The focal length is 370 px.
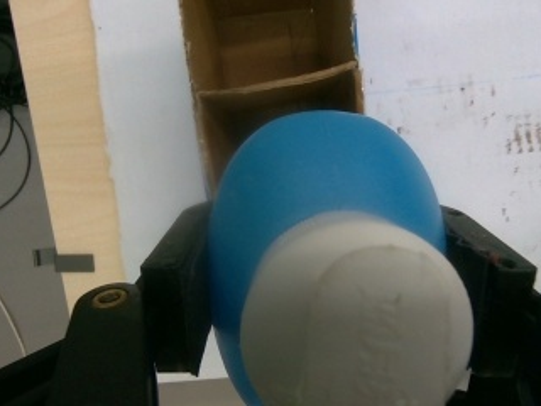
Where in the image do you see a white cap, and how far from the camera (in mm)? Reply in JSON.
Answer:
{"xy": [357, 312], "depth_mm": 53}

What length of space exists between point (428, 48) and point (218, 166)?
0.260 metres

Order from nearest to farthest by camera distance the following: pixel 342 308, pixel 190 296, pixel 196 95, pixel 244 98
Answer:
pixel 342 308
pixel 190 296
pixel 196 95
pixel 244 98

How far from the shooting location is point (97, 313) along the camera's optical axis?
0.065m

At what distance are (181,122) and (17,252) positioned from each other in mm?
1169

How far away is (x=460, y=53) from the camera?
362 millimetres

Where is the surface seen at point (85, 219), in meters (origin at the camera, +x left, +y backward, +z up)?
(0.209, -0.423, -0.018)

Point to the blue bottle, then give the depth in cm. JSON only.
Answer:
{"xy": [323, 195], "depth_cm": 7.4}

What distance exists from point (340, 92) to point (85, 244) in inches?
13.31

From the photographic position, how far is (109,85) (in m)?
0.398

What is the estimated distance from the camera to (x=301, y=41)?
363 millimetres

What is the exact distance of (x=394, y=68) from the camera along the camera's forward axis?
36.7cm

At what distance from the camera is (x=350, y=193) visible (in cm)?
7.4

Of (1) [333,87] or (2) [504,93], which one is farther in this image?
(2) [504,93]

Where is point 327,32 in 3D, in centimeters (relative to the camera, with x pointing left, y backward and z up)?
(-4.7, -29.9, 14.0)

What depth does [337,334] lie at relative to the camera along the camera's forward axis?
0.175 feet

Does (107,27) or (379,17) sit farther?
(107,27)

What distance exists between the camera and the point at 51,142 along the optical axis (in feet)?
1.358

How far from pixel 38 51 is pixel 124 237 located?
0.220 meters
